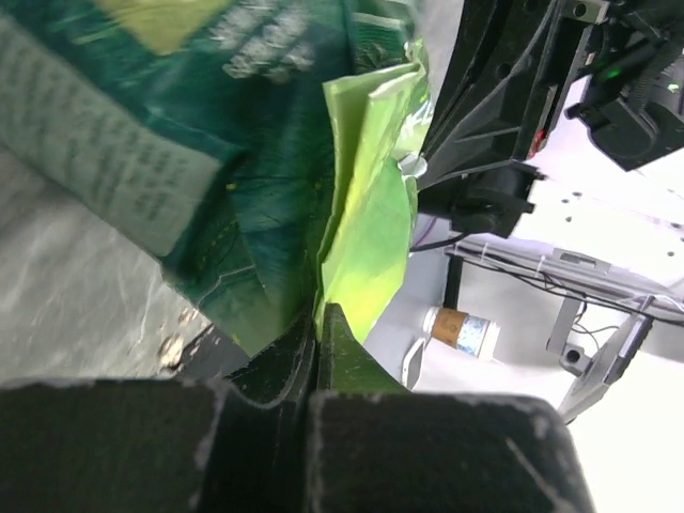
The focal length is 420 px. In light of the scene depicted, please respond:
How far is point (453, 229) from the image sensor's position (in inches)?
19.85

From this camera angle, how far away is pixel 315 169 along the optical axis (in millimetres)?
131

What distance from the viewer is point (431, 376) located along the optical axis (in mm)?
1276

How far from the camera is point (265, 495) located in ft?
0.19

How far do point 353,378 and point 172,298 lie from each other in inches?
7.95

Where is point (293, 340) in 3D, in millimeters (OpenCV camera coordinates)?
(-12, 20, 102)

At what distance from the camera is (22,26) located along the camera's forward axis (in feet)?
0.36

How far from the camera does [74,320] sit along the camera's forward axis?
0.658ft

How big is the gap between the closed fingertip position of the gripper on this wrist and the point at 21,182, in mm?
131

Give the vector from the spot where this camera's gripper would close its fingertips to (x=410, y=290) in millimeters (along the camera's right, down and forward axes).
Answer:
(128, 36, 580)

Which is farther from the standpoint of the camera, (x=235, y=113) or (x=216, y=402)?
(x=235, y=113)

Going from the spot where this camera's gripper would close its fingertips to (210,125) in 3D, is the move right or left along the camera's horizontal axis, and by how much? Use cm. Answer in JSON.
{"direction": "left", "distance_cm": 3.4}

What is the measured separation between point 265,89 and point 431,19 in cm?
43.4

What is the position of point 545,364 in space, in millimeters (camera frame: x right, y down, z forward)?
(519, 268, 1052)

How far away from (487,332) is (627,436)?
438 millimetres

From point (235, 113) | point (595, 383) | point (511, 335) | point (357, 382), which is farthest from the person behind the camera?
point (511, 335)

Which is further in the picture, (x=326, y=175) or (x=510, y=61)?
(x=510, y=61)

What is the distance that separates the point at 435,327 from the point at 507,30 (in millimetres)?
724

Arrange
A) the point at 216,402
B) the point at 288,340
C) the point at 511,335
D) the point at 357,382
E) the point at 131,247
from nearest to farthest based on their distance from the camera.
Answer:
the point at 216,402 → the point at 357,382 → the point at 288,340 → the point at 131,247 → the point at 511,335

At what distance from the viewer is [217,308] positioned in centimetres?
14.6

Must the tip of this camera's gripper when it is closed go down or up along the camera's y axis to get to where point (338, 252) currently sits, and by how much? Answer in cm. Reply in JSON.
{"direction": "up", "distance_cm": 2.0}

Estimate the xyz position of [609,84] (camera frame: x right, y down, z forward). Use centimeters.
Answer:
(19.0, -12.3, 29.2)

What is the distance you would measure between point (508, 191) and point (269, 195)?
0.39 meters

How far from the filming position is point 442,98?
25.2 cm

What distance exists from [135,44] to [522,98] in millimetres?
217

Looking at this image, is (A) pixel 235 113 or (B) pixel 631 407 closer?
(A) pixel 235 113

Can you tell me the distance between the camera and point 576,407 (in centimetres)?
72.0
